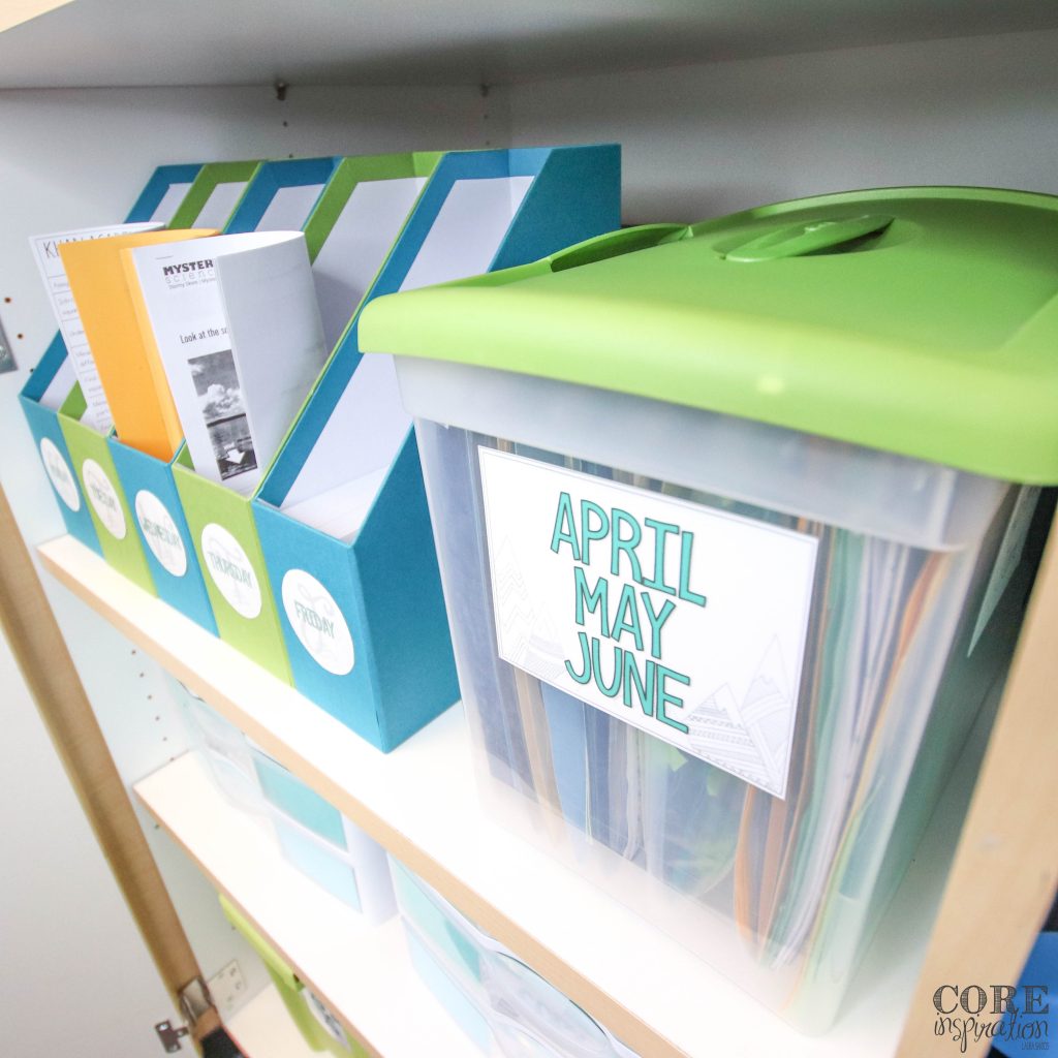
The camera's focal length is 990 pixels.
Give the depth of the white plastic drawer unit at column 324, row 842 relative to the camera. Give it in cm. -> About 93.9 cm
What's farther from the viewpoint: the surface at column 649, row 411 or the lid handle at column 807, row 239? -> The lid handle at column 807, row 239
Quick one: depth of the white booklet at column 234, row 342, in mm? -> About 708 mm
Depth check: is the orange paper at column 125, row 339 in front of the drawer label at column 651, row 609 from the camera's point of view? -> No
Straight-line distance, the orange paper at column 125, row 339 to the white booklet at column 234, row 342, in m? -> About 0.135 m
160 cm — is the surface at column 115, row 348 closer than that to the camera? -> Yes
